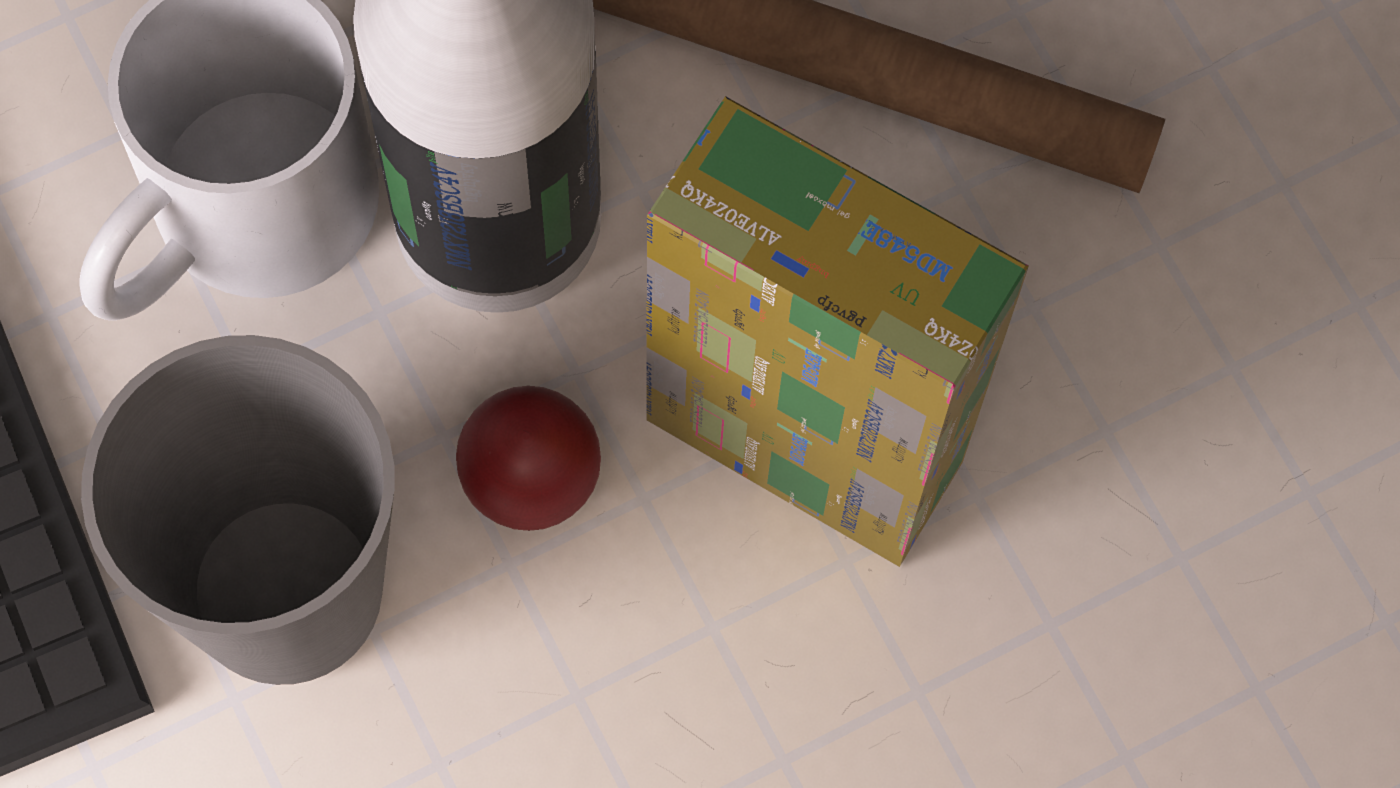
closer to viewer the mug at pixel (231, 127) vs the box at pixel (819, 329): The box
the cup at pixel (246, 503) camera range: 91.8 cm
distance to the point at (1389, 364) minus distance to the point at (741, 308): 15.0 cm
